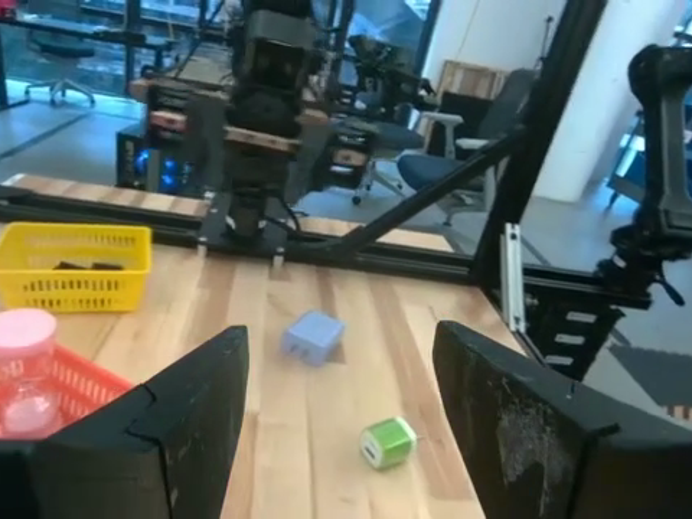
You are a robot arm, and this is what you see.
From which side should air be blown at the orange basket located at <88, 387> to move it away from the photo's middle, left or right?

Right.

With the gripper at the image centre, which of its sides is less likely to bump the orange basket located at <88, 387>, right or left?

Right.

